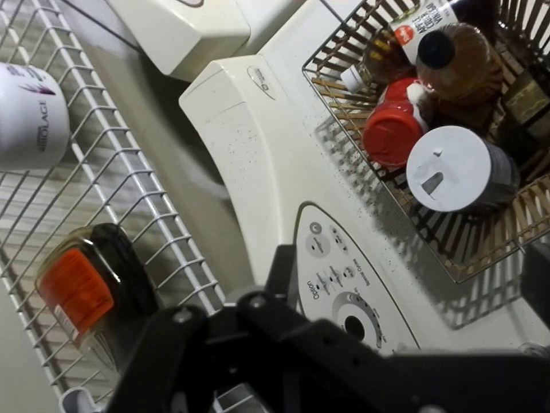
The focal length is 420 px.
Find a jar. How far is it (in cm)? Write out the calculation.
Pixel: (21, 118)
Edges: (16, 64), (16, 170)
Size in the image = 170 − 64 = 106 px
True size ≈ 9.9 cm
Distance = focal length × true size / size in the image = 420 × 9.9 / 106 = 39.2 cm
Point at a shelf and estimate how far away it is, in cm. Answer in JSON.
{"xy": [153, 198], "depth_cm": 38.6}
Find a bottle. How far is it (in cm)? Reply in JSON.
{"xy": [93, 287], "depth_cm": 34.4}
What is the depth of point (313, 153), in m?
0.635
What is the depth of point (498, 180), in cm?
42.0
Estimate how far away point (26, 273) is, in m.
0.546
